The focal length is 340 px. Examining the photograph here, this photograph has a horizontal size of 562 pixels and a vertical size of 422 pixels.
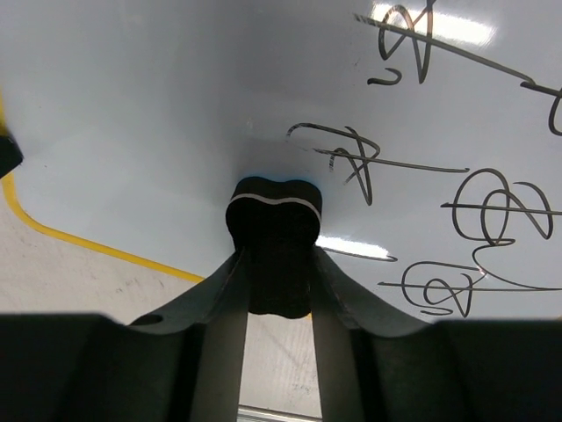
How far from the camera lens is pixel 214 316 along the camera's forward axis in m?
0.08

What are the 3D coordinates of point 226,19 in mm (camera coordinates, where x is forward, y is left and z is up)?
(120, 19, 67)

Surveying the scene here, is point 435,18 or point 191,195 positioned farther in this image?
point 191,195

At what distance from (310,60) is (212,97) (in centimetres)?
4.0

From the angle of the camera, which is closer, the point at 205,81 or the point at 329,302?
the point at 329,302

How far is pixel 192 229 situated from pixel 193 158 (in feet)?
0.13

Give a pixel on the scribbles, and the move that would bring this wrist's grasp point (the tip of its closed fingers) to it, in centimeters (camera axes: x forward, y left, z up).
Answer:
[413,168], offset (-0.6, -5.6, 3.6)

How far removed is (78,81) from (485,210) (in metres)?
0.18

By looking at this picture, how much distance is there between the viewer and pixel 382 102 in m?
0.13

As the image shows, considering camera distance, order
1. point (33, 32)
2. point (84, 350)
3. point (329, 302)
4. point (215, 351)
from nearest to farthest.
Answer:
point (84, 350) < point (215, 351) < point (329, 302) < point (33, 32)

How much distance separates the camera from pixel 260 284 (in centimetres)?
15.7

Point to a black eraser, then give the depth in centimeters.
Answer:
[274,221], 14.6 centimeters

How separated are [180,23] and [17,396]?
0.12 m

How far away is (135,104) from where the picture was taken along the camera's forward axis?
0.14 meters

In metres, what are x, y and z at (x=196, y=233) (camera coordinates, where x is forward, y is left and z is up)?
(0.177, 0.044, -0.011)

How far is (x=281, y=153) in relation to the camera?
0.15 meters

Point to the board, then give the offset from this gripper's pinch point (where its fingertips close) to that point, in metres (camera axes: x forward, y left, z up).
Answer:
(159, 105), offset (-0.010, 0.048, 0.060)

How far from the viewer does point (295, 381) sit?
0.846 ft

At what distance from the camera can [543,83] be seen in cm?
12.0

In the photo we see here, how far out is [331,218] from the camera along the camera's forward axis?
0.16 metres
